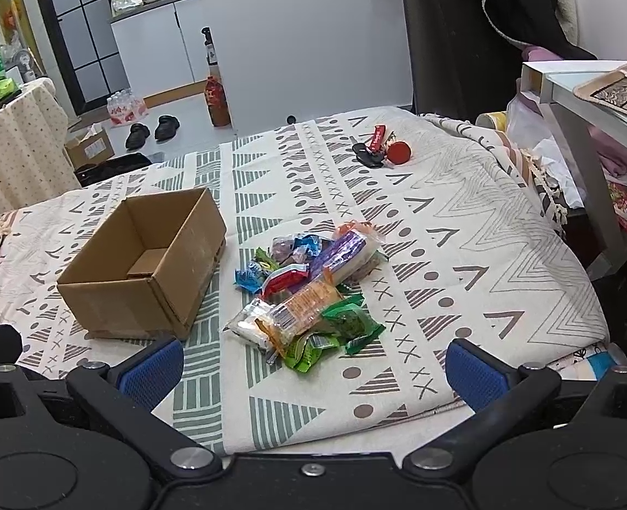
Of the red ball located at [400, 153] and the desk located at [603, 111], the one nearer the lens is the desk.
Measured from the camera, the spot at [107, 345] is 0.467 m away.
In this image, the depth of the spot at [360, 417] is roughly 0.353 m.
